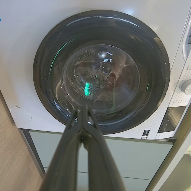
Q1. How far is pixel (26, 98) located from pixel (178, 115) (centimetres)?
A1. 69.2

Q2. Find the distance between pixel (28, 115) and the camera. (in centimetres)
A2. 65.8

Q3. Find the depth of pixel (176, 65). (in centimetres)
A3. 45.9

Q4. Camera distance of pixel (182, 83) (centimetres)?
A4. 51.1

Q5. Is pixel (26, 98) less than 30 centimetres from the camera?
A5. nope

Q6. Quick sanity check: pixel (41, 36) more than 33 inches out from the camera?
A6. nope

